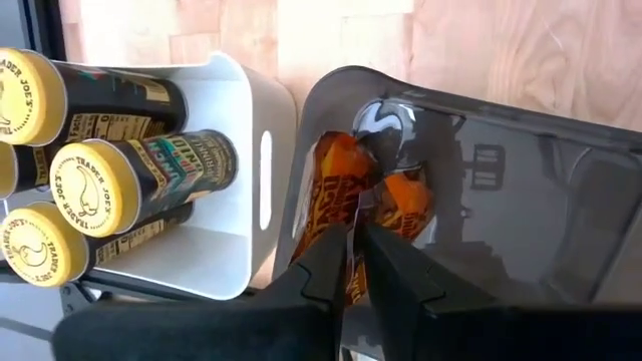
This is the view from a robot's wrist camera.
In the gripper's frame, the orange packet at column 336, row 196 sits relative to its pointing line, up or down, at 0.3 cm up.
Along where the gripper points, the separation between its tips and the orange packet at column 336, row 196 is 3.3 cm.
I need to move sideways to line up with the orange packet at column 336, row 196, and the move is 0.5 cm left.
